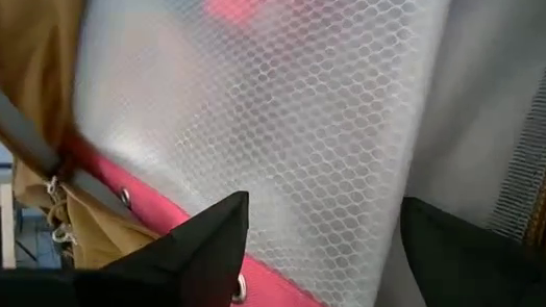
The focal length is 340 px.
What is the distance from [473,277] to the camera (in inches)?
2.61

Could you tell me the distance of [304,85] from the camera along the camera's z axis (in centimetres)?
11.9

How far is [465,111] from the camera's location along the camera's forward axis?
0.101 m

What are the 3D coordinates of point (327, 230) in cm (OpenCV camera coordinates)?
(1.9, 2.6, 11.4)

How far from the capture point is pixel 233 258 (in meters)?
0.088

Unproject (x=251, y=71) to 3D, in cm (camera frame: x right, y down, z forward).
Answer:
(-0.8, -3.2, 13.3)

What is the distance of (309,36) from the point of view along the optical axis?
0.118m

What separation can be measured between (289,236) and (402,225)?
4.1 cm

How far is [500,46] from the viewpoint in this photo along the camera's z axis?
0.095 metres

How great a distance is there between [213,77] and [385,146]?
3.13 inches

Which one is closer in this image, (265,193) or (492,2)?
(492,2)

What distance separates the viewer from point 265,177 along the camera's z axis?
0.128m

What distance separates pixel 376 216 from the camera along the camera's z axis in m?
0.106

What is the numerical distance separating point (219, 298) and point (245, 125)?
7.2cm

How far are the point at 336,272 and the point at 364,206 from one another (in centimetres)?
2.5

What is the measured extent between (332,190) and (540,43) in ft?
0.246

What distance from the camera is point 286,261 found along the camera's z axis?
0.405ft

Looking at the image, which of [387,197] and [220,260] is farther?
[387,197]

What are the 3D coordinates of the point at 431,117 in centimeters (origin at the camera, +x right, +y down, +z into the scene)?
(5.1, -1.2, 10.4)

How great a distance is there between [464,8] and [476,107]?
1.18 inches

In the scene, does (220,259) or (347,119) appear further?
(347,119)
